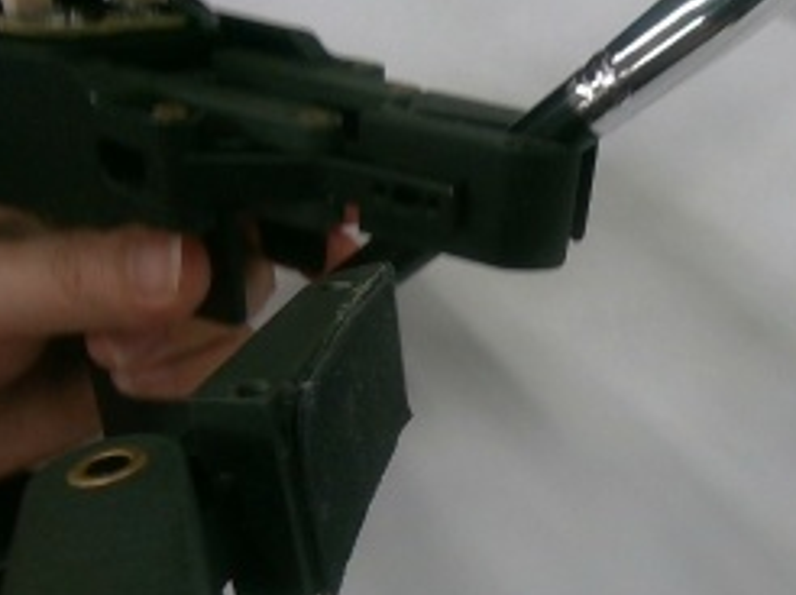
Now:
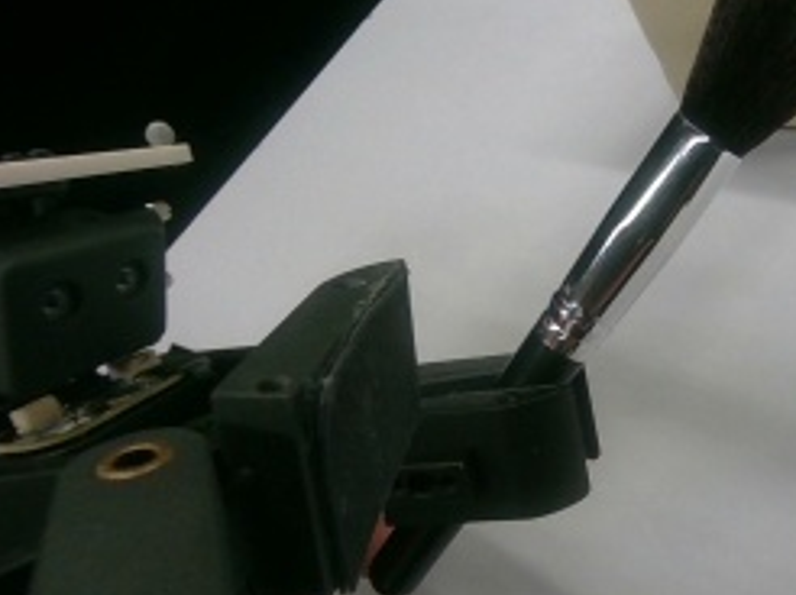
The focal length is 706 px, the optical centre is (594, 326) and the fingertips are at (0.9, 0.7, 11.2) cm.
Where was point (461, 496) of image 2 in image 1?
[440, 223]
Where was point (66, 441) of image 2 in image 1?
[54, 36]
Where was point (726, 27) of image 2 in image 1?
out of view
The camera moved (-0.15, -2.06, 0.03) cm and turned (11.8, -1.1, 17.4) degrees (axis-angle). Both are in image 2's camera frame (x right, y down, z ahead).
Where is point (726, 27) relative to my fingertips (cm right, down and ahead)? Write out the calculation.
In image 1: out of view, so can't triangulate
Depth: about 11.1 cm
Right of the camera = (x - centre x) * depth / focal length = (726 - 594) * 11.1 / 706 = 2.1 cm
Down from the camera = (y - centre y) * depth / focal length = (27 - 326) * 11.1 / 706 = -4.7 cm
From the fingertips = (right, down, depth) - fingertips = (2.1, -4.7, 11.1) - (0.9, 0.7, 11.2) = (1.2, -5.4, -0.1) cm
If I closed now, would that point be between the fingertips? no
